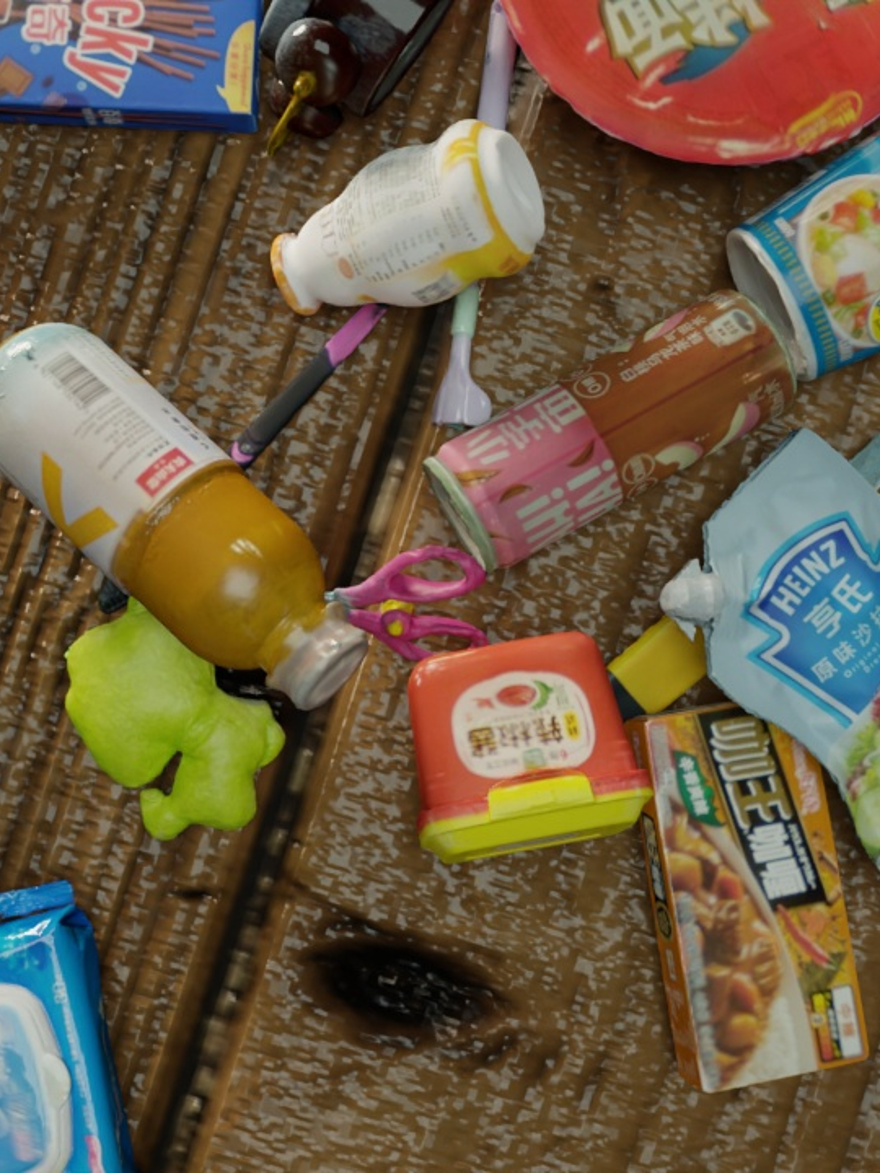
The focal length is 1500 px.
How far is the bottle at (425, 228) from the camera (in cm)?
60.6
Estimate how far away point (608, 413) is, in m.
0.59
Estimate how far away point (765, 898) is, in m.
0.60
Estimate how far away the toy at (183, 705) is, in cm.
62.5
